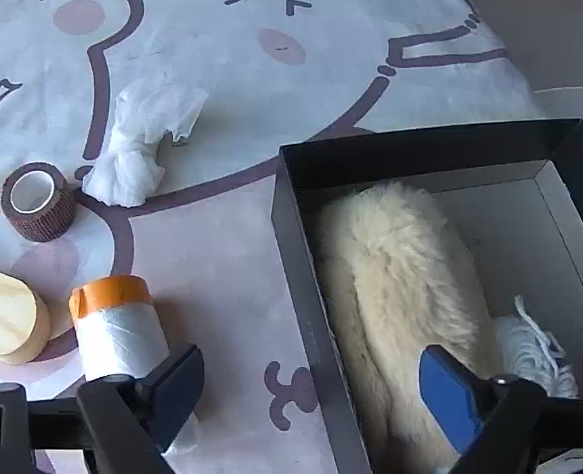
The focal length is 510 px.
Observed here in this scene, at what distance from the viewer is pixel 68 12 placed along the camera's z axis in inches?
14.78

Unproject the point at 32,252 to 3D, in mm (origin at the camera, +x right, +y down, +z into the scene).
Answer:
(-159, 10, 280)

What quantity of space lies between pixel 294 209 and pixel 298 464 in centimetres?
13.0

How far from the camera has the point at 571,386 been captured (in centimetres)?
22.3

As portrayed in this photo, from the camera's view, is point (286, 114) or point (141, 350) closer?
point (141, 350)

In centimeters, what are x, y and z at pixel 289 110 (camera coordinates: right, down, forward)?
(-0.2, -8.8, 34.6)

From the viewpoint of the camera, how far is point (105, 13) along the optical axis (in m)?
0.379

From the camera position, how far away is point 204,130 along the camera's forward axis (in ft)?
1.086

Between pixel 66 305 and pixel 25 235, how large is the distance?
0.176 feet

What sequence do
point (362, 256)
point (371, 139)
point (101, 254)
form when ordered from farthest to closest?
1. point (101, 254)
2. point (371, 139)
3. point (362, 256)

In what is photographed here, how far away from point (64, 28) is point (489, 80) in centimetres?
35.9

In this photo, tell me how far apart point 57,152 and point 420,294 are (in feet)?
0.826

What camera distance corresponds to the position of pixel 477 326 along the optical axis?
0.209m

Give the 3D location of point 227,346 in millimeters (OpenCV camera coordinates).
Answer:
(-35, 59, 268)

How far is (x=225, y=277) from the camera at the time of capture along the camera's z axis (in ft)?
0.938

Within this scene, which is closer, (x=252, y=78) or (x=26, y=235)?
(x=26, y=235)

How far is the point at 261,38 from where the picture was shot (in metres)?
0.378

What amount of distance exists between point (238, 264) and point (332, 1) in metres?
0.262

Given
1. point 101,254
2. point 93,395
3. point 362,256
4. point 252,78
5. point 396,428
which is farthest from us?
point 252,78

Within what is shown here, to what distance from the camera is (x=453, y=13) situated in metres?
0.426

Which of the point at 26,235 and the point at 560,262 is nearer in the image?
the point at 26,235

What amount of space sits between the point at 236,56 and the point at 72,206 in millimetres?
168

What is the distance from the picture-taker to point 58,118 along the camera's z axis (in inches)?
12.89
